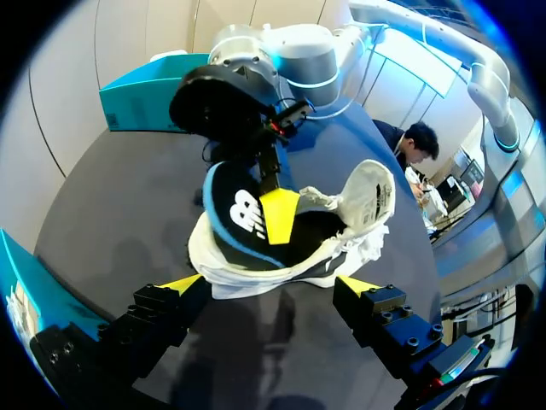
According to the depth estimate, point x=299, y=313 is twenty-one centimetres from the camera.
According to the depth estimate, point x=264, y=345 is eighteen centimetres from the camera.
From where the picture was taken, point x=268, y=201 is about thirteen centimetres away.
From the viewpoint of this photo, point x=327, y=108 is sixty-one centimetres away.
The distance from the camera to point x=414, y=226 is thirty-six centimetres.
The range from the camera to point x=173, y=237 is twenty-three centimetres.
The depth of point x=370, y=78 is one hundred thirty-nine centimetres.
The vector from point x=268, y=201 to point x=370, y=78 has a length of two hundred twenty-three centimetres.
